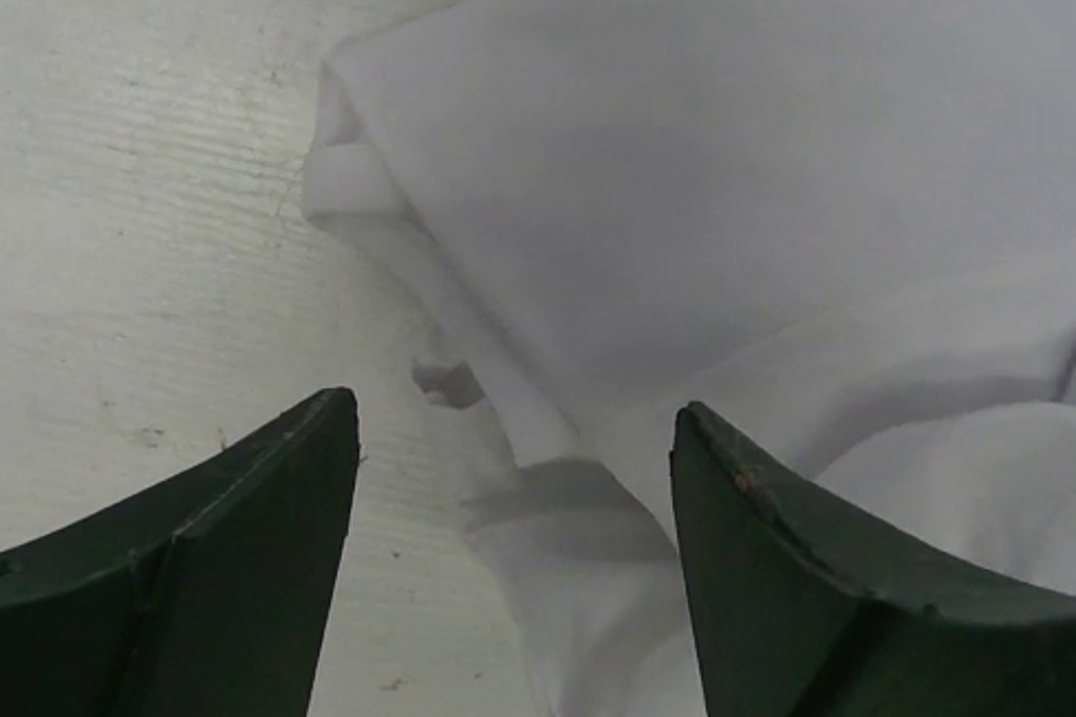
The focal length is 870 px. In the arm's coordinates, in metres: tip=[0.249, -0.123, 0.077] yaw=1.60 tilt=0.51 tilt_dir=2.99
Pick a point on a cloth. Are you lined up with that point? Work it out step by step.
Cloth: pixel (845, 159)
Going straight down, the gripper lands at: (497, 295)
Offset right in the image ≈ 0.079 m
Offset up in the image ≈ 0.032 m
Image right, in the arm's axes = (cos(yaw), sin(yaw)) = (cos(1.60), sin(1.60)) = (-0.029, 1.000)
Image up, in the arm's axes = (-sin(yaw), cos(yaw)) = (-1.000, -0.029)
Move = offset right * image right + offset up * image up = 0.079 * (-0.029, 1.000) + 0.032 * (-1.000, -0.029) = (-0.034, 0.078) m
New position = tip + move = (0.249, -0.123) + (-0.034, 0.078) = (0.215, -0.045) m
Distance to move = sqrt((-0.034)^2 + 0.078^2) = 0.085 m
Lined up (within 0.02 m)? 0.085 >= 0.02, so no
